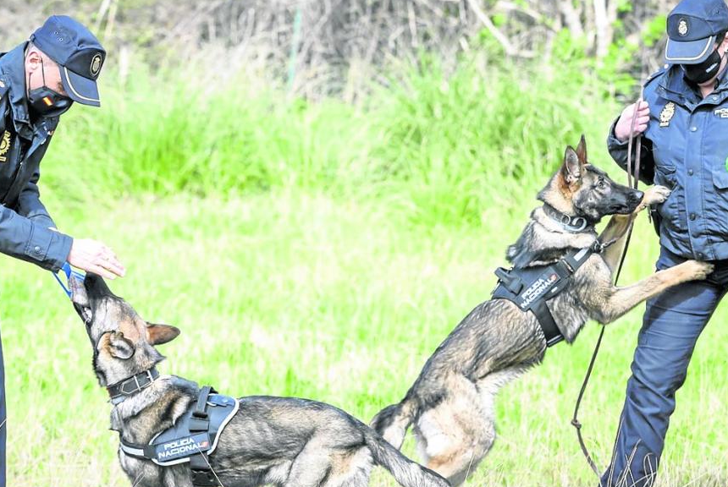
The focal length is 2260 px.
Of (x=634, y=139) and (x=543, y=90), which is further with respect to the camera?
(x=543, y=90)

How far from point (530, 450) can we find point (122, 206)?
11.6 metres

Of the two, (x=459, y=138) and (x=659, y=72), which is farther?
(x=459, y=138)

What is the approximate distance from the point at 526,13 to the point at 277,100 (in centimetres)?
327

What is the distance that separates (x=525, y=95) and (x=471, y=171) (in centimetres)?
110

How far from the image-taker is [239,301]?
684 inches

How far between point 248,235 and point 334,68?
24.2ft

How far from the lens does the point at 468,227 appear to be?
21195 millimetres

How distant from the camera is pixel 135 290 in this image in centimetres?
1807

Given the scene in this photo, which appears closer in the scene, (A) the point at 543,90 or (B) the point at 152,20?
(A) the point at 543,90

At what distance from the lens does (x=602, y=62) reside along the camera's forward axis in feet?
78.3

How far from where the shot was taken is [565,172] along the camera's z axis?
11.2m

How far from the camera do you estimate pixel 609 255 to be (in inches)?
450

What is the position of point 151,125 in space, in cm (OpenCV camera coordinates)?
(-219, -122, 2343)

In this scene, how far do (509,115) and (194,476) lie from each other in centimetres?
1335

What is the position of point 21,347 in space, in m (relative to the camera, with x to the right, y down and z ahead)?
(-2.35, 0.71, 15.53)

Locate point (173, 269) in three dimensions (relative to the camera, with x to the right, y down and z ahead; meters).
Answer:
(-1.60, 0.22, 19.10)

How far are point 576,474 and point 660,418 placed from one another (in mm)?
1642

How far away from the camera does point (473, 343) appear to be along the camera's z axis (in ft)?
35.8

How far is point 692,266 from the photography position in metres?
9.90

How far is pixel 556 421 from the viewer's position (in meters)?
13.0

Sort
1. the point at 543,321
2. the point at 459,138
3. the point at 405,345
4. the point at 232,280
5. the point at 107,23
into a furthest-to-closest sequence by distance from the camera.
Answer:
the point at 107,23 > the point at 459,138 > the point at 232,280 > the point at 405,345 > the point at 543,321

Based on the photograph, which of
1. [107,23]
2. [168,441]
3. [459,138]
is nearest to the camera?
[168,441]
